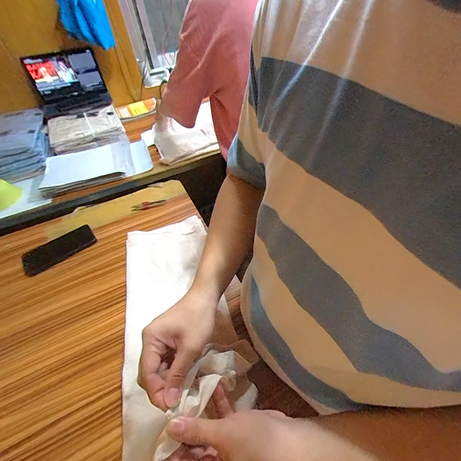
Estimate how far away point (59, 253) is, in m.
0.601
